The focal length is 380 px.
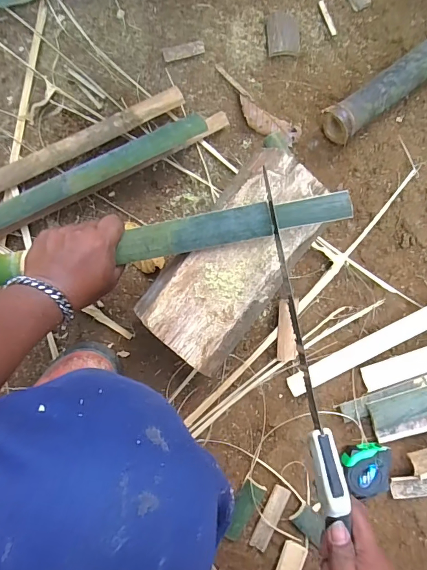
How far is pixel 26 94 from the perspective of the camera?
551 millimetres

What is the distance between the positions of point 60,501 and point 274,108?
1.947ft

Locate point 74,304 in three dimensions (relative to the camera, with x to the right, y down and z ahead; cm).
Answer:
(-15.2, 2.1, 41.4)

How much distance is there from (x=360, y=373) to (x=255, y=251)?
0.28 metres

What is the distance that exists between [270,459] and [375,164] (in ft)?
1.58

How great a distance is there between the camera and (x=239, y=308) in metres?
0.45

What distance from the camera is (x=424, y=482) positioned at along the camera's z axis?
0.58 metres

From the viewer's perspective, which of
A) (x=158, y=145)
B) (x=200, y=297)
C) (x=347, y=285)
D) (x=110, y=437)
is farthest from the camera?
(x=347, y=285)

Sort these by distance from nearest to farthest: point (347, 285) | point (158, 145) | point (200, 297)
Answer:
1. point (200, 297)
2. point (158, 145)
3. point (347, 285)

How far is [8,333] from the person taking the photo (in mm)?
322

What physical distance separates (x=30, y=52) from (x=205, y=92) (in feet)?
0.86

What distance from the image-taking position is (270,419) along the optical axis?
575 mm

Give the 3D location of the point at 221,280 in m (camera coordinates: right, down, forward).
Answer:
(0.009, -0.005, 0.442)

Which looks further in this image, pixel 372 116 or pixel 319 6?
pixel 319 6

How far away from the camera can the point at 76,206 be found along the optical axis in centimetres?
55.8

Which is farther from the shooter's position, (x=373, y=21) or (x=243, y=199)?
(x=373, y=21)

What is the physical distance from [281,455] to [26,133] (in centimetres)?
60.5

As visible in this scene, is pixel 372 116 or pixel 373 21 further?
pixel 373 21

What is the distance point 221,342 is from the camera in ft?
1.47

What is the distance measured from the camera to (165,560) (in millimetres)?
158

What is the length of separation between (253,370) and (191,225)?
0.26 m

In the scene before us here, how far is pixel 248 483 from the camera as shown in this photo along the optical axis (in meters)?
0.57

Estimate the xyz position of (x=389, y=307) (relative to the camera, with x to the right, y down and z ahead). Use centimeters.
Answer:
(26.9, 3.4, 58.4)
